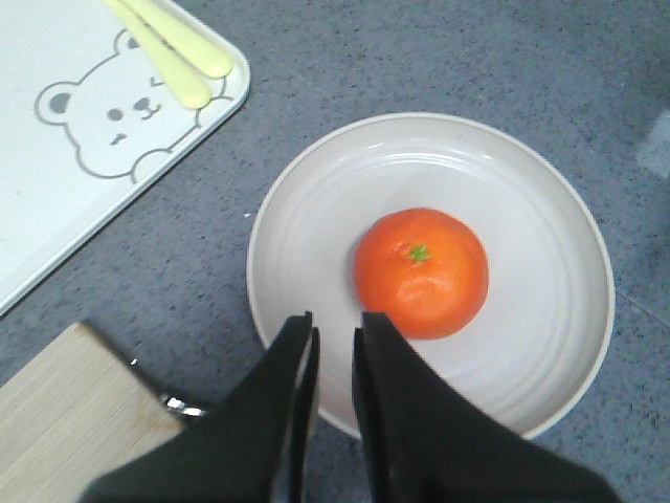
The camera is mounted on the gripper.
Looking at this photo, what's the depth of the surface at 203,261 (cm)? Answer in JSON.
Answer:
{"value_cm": 30.4}
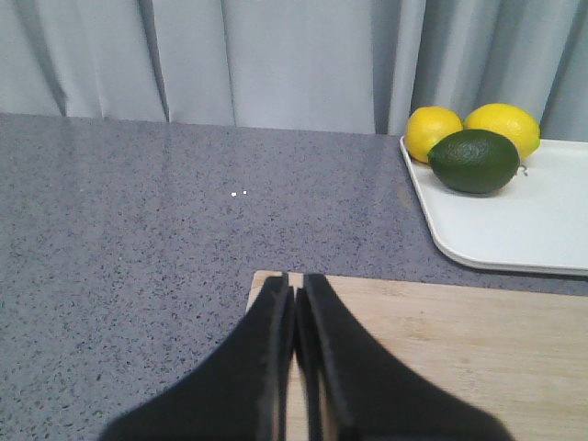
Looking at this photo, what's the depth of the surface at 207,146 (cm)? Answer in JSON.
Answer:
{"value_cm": 54.4}
